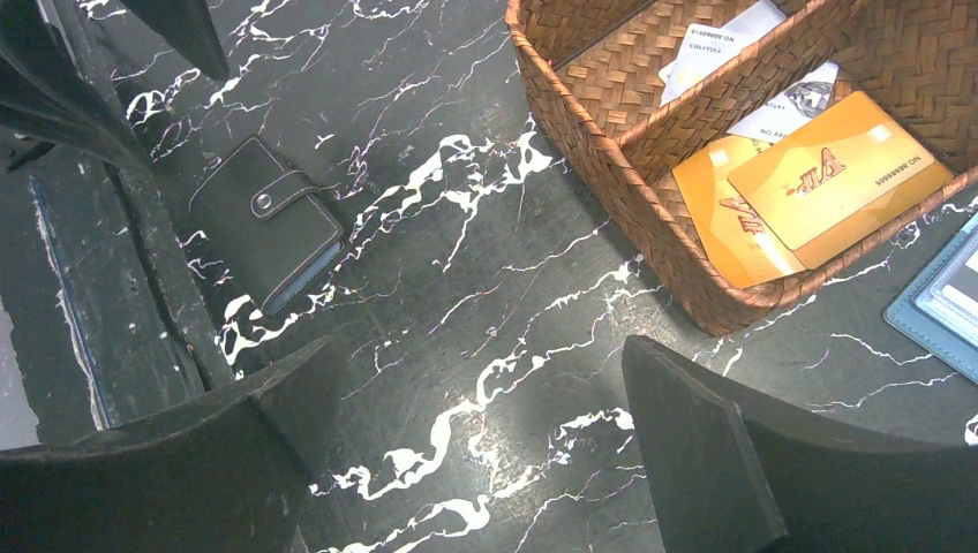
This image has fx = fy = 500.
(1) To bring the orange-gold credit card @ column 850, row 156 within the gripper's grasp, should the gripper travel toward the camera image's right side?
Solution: Yes
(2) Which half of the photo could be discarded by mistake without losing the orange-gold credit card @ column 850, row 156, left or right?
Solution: Left
